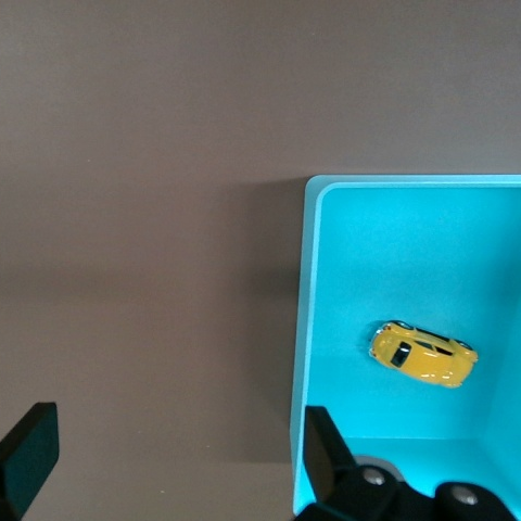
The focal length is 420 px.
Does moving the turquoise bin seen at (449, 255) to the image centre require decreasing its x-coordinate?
yes

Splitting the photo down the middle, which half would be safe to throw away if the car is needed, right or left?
left

